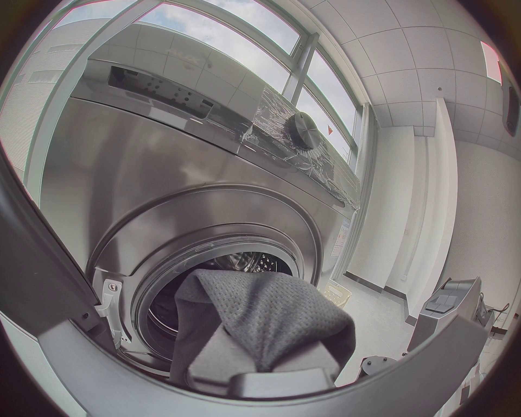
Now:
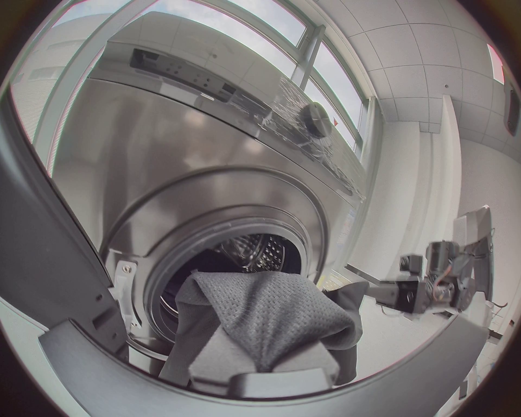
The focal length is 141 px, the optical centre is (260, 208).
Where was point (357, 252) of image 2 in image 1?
[355, 260]
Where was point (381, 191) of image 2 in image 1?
[377, 196]
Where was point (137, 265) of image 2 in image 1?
[123, 284]
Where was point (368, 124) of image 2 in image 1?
[363, 131]
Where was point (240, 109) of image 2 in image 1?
[218, 125]
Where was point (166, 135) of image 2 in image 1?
[142, 156]
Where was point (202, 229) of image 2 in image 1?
[184, 250]
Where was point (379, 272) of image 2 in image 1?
[379, 278]
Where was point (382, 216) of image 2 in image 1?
[379, 221]
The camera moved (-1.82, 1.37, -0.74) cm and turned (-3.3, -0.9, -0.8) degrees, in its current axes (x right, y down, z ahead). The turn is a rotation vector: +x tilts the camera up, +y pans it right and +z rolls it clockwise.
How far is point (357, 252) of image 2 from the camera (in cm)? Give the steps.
Match in image 1: (355, 260)
Lens distortion: too large to triangulate
Depth ≈ 199.8 cm
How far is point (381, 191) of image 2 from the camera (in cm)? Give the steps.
Match in image 1: (377, 196)
Lens distortion: too large to triangulate
Depth ≈ 185.5 cm
